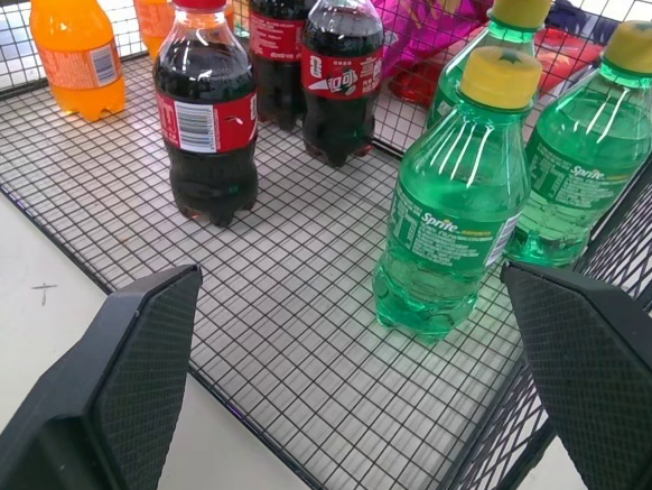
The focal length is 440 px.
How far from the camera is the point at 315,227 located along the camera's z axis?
342mm

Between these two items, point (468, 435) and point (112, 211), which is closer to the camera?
point (468, 435)

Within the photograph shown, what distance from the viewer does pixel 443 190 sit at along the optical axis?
202 mm

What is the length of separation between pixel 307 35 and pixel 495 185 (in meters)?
0.200

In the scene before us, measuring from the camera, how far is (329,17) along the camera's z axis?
0.319 m

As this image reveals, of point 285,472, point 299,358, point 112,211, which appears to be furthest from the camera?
point 112,211

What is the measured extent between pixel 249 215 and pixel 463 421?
0.205 meters

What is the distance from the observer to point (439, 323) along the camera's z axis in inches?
10.57

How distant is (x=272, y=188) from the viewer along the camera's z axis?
0.367 metres

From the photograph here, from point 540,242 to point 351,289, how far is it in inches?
5.18

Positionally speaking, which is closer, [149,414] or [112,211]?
[149,414]

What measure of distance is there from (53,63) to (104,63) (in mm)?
40

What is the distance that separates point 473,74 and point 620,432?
0.495ft

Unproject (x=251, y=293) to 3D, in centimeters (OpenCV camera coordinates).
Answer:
(-4.9, 3.2, 29.0)

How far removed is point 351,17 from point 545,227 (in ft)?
0.651

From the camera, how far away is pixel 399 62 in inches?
19.14

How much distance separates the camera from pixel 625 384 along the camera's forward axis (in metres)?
0.066

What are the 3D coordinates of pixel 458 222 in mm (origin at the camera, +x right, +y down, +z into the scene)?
(62, -10, 208)

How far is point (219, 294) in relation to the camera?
11.27 inches

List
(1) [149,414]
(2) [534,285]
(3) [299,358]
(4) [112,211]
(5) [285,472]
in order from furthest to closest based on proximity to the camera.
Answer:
(4) [112,211] → (3) [299,358] → (5) [285,472] → (2) [534,285] → (1) [149,414]

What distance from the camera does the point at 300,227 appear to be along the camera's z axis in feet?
1.115

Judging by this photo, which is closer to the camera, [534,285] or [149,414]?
[149,414]

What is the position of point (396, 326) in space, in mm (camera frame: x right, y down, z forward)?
(43, 50, 274)
